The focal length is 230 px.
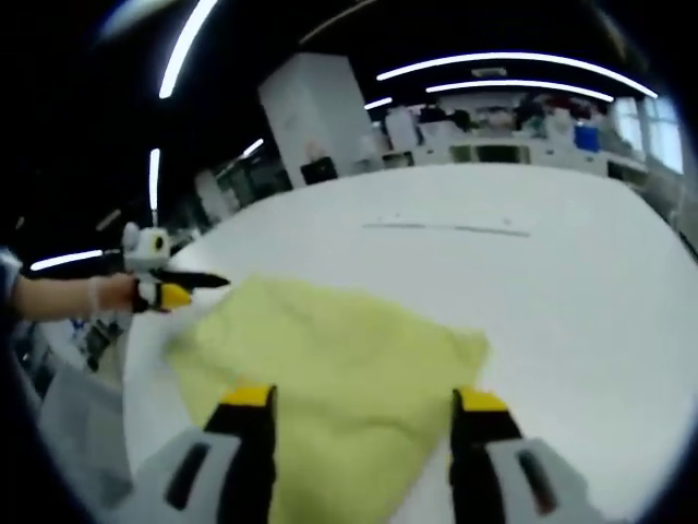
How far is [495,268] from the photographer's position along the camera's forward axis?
22.4cm

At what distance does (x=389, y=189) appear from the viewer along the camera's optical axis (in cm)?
64.8

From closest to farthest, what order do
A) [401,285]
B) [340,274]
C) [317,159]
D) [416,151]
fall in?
[401,285] < [340,274] < [416,151] < [317,159]

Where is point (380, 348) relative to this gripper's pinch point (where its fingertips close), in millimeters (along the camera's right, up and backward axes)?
(6, 1, -54)

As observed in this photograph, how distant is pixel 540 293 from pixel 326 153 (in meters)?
2.780

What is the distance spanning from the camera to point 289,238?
0.519 m

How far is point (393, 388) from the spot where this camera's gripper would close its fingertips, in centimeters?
3.1

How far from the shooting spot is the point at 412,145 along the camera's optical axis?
1.997 metres

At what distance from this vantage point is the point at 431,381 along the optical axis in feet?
0.468

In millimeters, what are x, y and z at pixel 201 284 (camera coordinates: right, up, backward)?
(-263, -4, -317)

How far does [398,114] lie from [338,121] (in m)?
0.895

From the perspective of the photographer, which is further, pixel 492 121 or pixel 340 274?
pixel 492 121

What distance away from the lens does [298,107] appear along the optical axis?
85.52 inches

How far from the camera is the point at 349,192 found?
30.14 inches

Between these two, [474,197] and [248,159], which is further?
[248,159]

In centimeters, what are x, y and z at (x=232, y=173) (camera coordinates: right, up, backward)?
(-300.1, 259.1, -439.5)

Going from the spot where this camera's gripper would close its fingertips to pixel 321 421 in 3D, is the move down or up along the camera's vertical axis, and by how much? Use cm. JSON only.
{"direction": "down", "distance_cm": 4.4}

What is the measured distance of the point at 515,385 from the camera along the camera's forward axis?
118 millimetres

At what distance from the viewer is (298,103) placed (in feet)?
6.980

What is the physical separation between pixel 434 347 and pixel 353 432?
0.087 meters

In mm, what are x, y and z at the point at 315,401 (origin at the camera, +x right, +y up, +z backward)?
(-33, -91, -157)

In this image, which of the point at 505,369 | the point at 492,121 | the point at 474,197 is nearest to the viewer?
the point at 505,369

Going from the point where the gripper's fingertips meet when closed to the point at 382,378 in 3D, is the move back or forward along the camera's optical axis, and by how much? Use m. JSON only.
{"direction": "forward", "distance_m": 0.030}

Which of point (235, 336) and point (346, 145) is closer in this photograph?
point (235, 336)

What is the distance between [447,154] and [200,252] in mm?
2114

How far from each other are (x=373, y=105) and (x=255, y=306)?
5218 millimetres

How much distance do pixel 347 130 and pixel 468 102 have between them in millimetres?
3959
